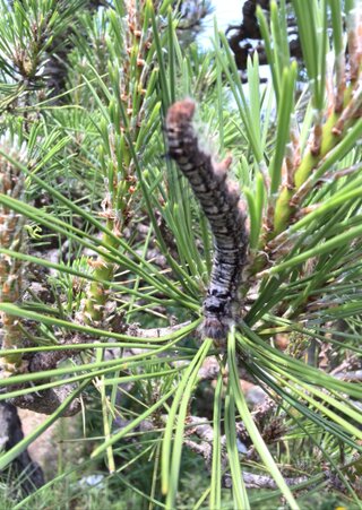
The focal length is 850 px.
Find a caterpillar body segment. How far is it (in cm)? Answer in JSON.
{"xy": [216, 214], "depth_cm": 20.2}
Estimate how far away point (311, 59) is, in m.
0.19
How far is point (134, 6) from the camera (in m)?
0.26
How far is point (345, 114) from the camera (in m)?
0.20
